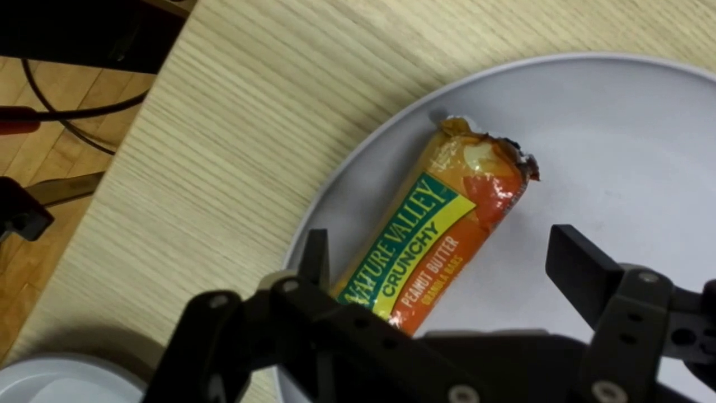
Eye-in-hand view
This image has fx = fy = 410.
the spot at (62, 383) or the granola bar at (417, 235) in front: the granola bar at (417, 235)
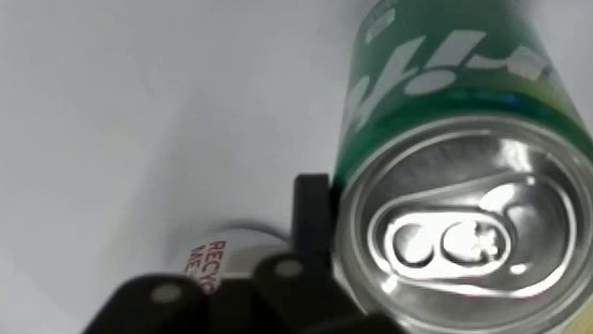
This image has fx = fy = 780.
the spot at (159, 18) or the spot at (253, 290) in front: the spot at (253, 290)
